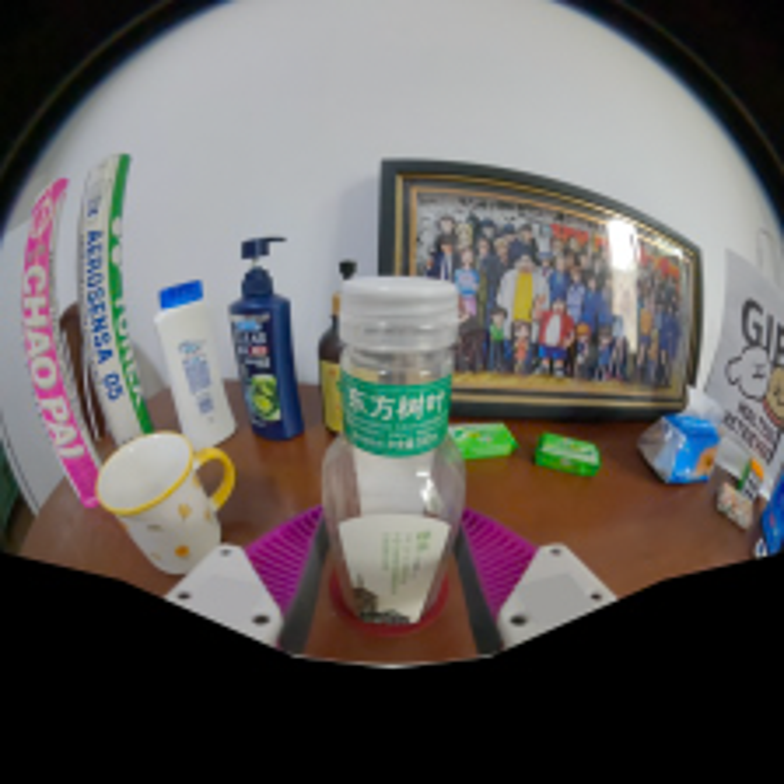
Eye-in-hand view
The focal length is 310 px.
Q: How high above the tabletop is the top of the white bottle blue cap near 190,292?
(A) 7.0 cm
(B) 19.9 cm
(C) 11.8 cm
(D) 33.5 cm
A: (B) 19.9 cm
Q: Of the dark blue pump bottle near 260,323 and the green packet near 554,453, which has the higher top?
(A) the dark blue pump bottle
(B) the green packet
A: (A) the dark blue pump bottle
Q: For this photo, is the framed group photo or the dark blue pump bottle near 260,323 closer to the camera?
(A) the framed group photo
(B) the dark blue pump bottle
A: (B) the dark blue pump bottle
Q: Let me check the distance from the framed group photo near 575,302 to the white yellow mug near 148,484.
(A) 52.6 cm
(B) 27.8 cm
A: (A) 52.6 cm
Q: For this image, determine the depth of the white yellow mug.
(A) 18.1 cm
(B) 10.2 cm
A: (A) 18.1 cm
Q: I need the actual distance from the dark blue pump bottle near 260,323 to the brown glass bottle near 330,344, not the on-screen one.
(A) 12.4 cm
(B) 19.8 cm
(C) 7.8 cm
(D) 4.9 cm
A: (C) 7.8 cm
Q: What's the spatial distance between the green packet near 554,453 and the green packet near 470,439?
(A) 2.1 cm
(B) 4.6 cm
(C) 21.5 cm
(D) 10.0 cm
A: (D) 10.0 cm
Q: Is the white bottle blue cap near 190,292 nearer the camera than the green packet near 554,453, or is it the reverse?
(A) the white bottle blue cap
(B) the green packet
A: (A) the white bottle blue cap
